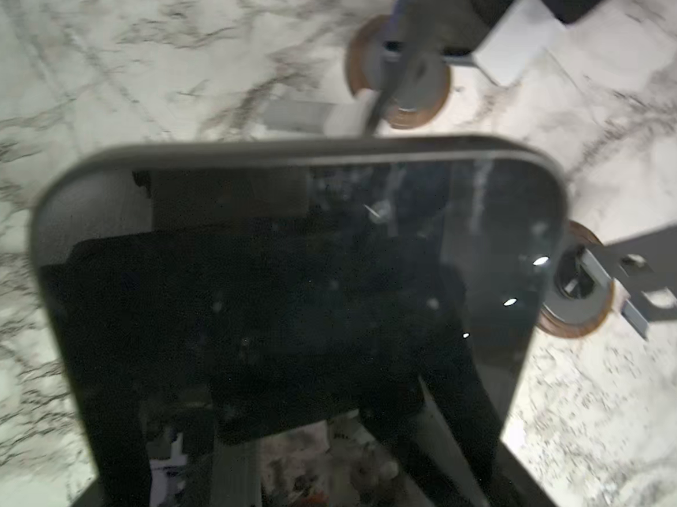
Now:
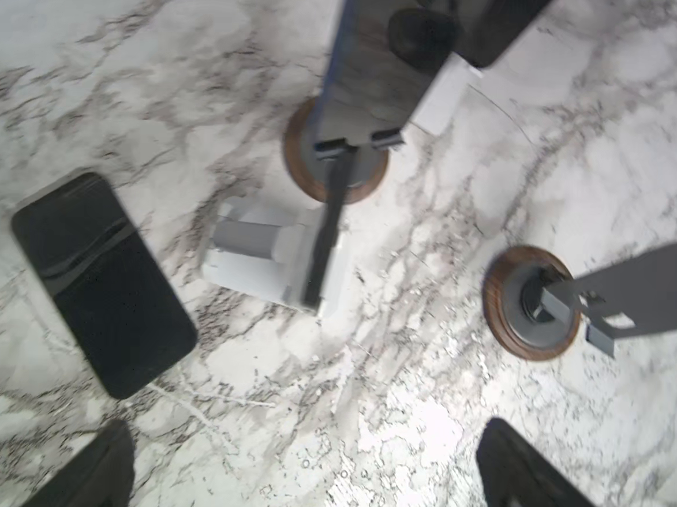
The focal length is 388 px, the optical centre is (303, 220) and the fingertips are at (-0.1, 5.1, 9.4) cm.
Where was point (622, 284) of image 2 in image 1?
out of view
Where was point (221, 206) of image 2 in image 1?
[276, 87]
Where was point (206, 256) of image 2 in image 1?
[253, 129]
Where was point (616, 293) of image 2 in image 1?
[667, 260]
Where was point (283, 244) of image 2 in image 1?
[335, 122]
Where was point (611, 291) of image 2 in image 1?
[661, 257]
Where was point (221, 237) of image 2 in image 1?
[272, 115]
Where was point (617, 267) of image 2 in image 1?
[676, 229]
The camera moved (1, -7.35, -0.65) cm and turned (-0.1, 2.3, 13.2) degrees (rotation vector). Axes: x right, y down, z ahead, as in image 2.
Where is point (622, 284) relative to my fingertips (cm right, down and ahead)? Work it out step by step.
Match in image 1: out of view, so can't triangulate
Estimated depth ≈ 25.3 cm
Right of the camera ≈ 20.8 cm
Down from the camera ≈ 3.9 cm
Offset = (right, down, depth) - fingertips = (20.8, 3.9, 25.3) - (-0.1, 5.1, 9.4) = (20.9, -1.2, 15.9) cm
Between the fingers? no
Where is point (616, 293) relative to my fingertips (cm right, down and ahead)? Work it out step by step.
Match in image 1: (667, 260)
Lens distortion: small
With the camera's turn undone = (667, 260) rotated by (0.1, -2.3, -13.2) degrees = (638, 178)
Shift in y = 178 - 293 = -115 px
Pixels from centre = 178 - 220 = -42 px
Depth = (focal length · move down - pixels from centre · move ahead) / shift = (388 · (-7.35) - (-42) · (-0.65)) / (-115) = (-2851.8 - 27.3) / (-115) = -2879.1 / (-115) = 25.0 cm
Right of the camera ≈ 20.2 cm
Down from the camera ≈ 4.3 cm
Offset = (right, down, depth) - fingertips = (20.2, 4.3, 25.0) - (-0.1, 5.1, 9.4) = (20.3, -0.8, 15.6) cm
Between the fingers? no
